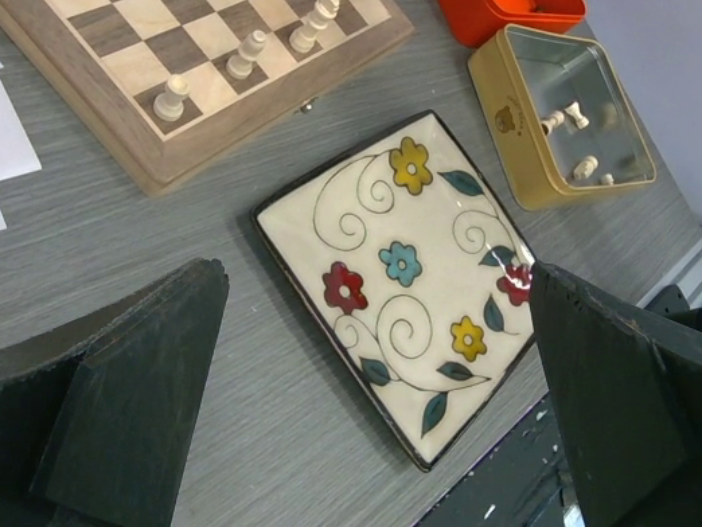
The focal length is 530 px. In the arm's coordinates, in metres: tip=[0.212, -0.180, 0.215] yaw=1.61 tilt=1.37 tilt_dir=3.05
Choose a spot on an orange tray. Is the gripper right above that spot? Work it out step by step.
Orange tray: pixel (480, 3)
Spot straight below the gripper: (190, 370)
Error right in the image ≈ 0.216 m
Error up in the image ≈ 0.365 m
Image right, in the arm's axes = (cos(yaw), sin(yaw)) = (cos(1.61), sin(1.61)) = (-0.039, 0.999)
Image up, in the arm's axes = (-sin(yaw), cos(yaw)) = (-0.999, -0.039)
Move = error right * image right + error up * image up = 0.216 * (-0.039, 0.999) + 0.365 * (-0.999, -0.039) = (-0.373, 0.202) m
Goal = tip + move = (0.212, -0.180) + (-0.373, 0.202) = (-0.161, 0.022) m
Distance to move = sqrt((-0.373)^2 + 0.202^2) = 0.424 m
Lined up (within 0.02 m)? 0.424 >= 0.02, so no
